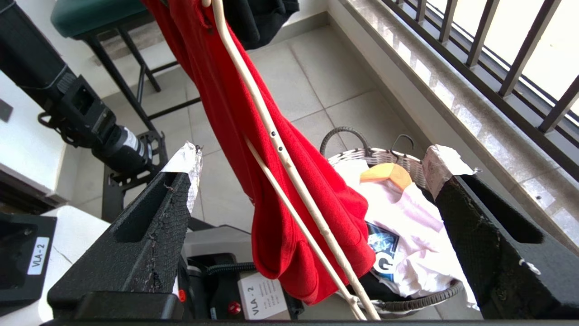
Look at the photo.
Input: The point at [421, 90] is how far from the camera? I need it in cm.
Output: Approximately 87.7cm.
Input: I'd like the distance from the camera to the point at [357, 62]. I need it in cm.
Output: Approximately 136.8cm.
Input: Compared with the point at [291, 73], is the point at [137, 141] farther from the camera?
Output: No.
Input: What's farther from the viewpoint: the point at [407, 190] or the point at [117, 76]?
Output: The point at [117, 76].
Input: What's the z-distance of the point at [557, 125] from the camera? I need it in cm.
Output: Approximately 60.7cm.
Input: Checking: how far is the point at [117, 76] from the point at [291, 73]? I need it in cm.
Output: Approximately 74.6cm.
